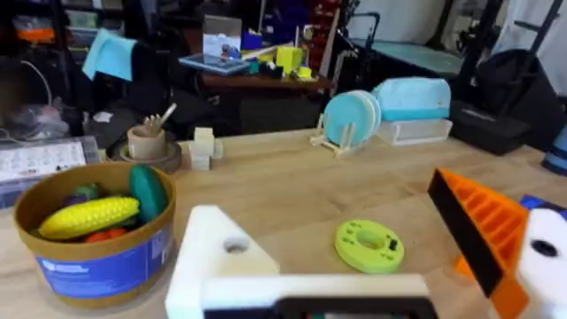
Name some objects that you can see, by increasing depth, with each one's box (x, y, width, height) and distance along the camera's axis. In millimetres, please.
- brown bucket: [13, 162, 162, 146], 283 mm
- yellow toy corn: [38, 198, 101, 41], 302 mm
- red toy tomato: [85, 231, 25, 12], 305 mm
- red toy tomato: [106, 228, 22, 10], 315 mm
- green toy cucumber: [129, 164, 38, 59], 346 mm
- lime green disc: [335, 220, 70, 54], 440 mm
- wooden block: [190, 140, 24, 17], 546 mm
- wooden block: [191, 157, 20, 14], 560 mm
- wooden block: [194, 128, 20, 13], 567 mm
- light blue plate: [324, 93, 50, 52], 697 mm
- clear plastic bin: [377, 119, 75, 26], 773 mm

